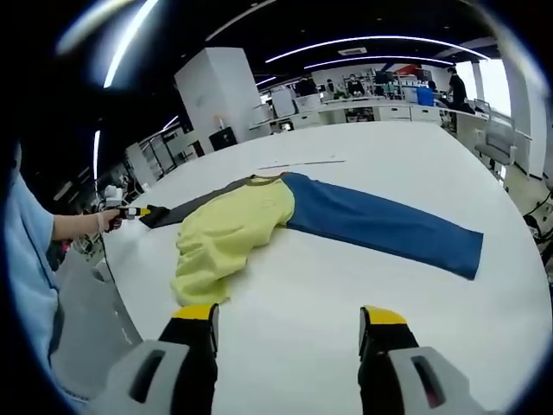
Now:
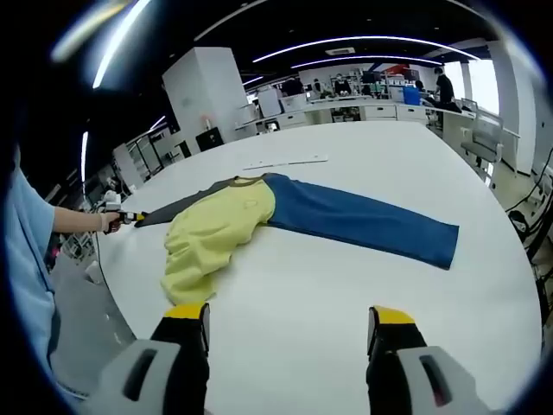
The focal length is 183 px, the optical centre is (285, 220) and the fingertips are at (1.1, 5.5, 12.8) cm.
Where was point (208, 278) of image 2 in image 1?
[222, 282]
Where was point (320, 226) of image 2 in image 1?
[342, 229]
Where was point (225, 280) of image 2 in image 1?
[240, 284]
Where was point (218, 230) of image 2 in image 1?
[233, 231]
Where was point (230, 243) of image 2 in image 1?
[246, 245]
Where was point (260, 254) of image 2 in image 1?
[278, 257]
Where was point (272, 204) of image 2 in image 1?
[292, 205]
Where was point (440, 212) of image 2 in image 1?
[461, 217]
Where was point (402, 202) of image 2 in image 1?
[425, 206]
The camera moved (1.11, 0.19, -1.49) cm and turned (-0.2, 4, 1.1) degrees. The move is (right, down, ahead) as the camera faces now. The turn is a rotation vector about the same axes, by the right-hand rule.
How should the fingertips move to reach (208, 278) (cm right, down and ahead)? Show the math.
Match in image 1: (222, 282)
Lens distortion: small
Corrected for the turn = (222, 282) rotated by (0.2, -4, -1.1) degrees = (209, 284)
Shift in y = 284 - 278 = 6 px, too small to triangulate
Depth: about 24.1 cm
Right of the camera: about -11.3 cm
Down from the camera: about 8.6 cm
From the fingertips = (right, down, depth) - fingertips = (-11.3, 8.6, 24.1) - (1.1, 5.5, 12.8) = (-12.4, 3.1, 11.3) cm
Would closing now pinch that exact spot? no
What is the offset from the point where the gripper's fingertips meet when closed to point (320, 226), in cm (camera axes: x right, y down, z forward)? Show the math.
Match in image 1: (342, 229)
Lens distortion: small
Corrected for the turn = (342, 229) rotated by (0.2, -4, -1.1) degrees = (328, 227)
Shift in x = 328 - 320 = 8 px, too small to triangulate
Depth: about 27.8 cm
Right of the camera = (x - centre x) * depth / focal length = (320 - 285) * 27.8 / 183 = 5.3 cm
Down from the camera = (y - centre y) * depth / focal length = (226 - 220) * 27.8 / 183 = 0.9 cm
From the fingertips = (right, down, depth) - fingertips = (5.3, 0.9, 27.8) - (1.1, 5.5, 12.8) = (4.2, -4.6, 15.0) cm
Would closing now pinch that exact spot? no
